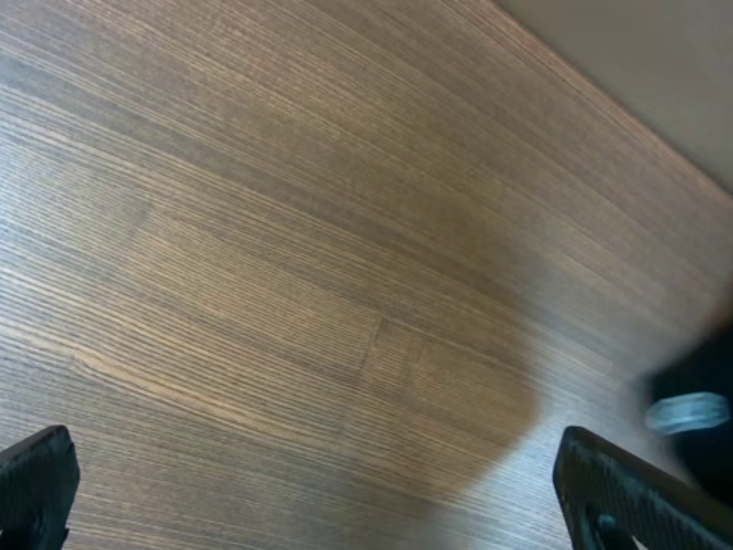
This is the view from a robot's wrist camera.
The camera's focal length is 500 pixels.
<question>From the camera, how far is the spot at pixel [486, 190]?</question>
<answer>15.6 in</answer>
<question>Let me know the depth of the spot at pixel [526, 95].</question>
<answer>16.8 in</answer>
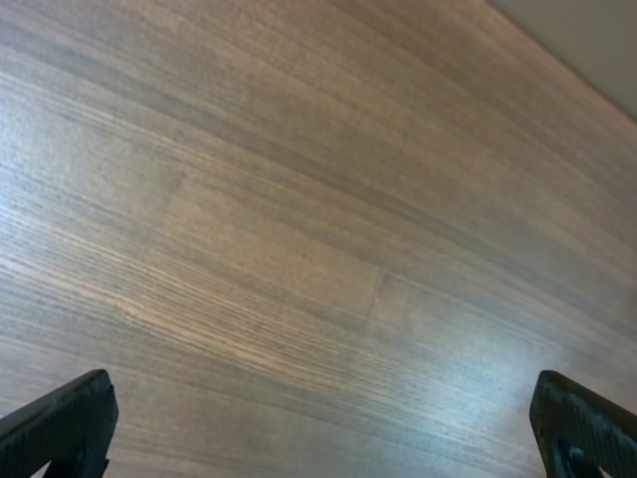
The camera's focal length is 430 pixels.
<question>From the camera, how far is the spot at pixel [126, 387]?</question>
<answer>10.3 in</answer>
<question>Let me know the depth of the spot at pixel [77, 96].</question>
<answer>10.5 in</answer>
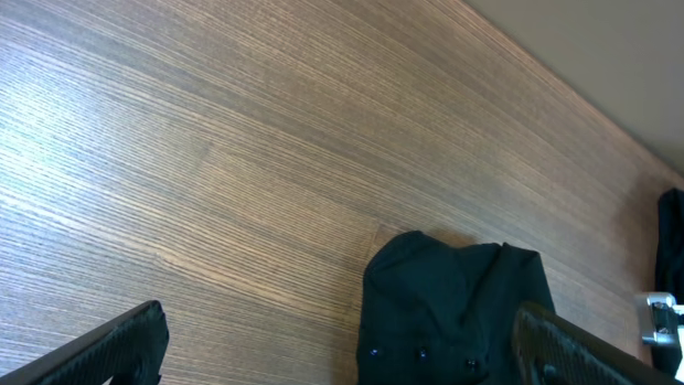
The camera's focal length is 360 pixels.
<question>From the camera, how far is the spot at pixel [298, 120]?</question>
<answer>12.5 in</answer>
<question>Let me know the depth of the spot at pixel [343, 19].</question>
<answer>13.6 in</answer>
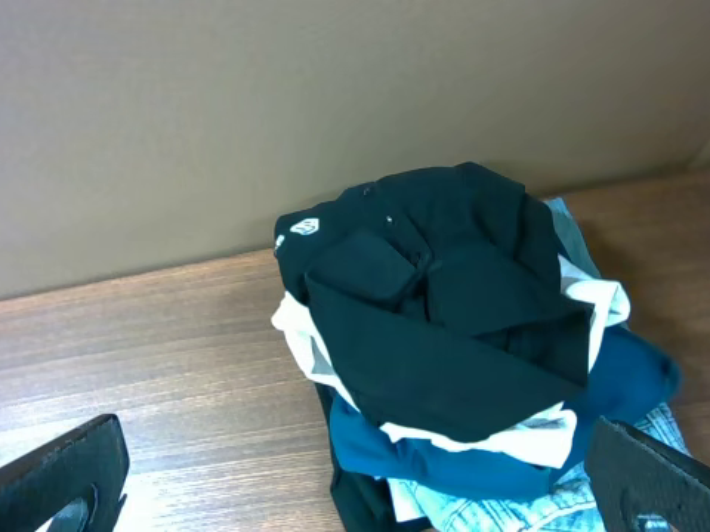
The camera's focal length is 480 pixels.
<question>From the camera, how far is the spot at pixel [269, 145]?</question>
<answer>17.2 in</answer>
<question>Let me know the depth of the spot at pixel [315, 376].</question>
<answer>14.4 in</answer>
